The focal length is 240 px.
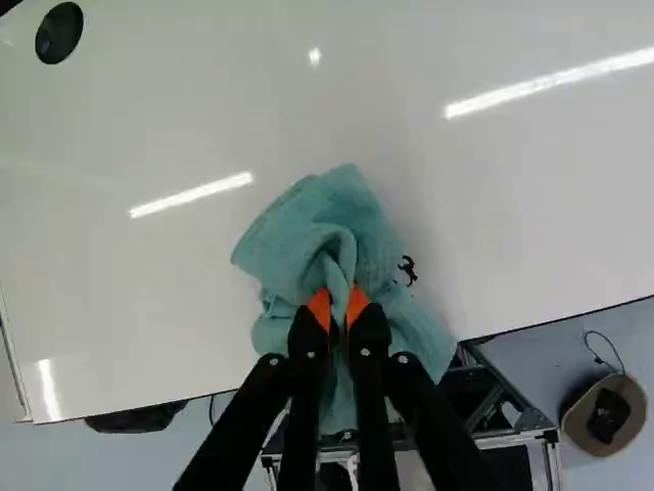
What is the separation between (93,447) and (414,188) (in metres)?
2.070

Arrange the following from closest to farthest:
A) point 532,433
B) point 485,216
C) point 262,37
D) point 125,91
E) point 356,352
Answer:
point 356,352 → point 485,216 → point 262,37 → point 125,91 → point 532,433

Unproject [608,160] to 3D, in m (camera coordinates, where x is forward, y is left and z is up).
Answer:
(0.204, -0.237, 0.081)

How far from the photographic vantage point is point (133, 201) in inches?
11.10

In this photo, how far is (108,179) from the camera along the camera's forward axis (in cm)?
28.8

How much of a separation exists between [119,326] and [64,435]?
1.882 m

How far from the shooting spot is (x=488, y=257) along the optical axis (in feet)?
0.722

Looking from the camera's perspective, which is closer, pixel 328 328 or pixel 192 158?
pixel 328 328

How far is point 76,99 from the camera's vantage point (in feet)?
0.972

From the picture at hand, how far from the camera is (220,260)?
0.264m

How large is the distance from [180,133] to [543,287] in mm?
398

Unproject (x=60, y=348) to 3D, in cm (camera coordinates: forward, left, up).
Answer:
(30.2, 35.3, -12.2)

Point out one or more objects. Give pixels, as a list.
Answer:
- towel (318, 231)

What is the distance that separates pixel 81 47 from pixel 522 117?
1.709 feet

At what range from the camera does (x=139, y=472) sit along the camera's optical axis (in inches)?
48.23

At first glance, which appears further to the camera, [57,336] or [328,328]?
[57,336]

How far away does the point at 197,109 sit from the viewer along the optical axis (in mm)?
267

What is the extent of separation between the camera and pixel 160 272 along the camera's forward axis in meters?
0.276
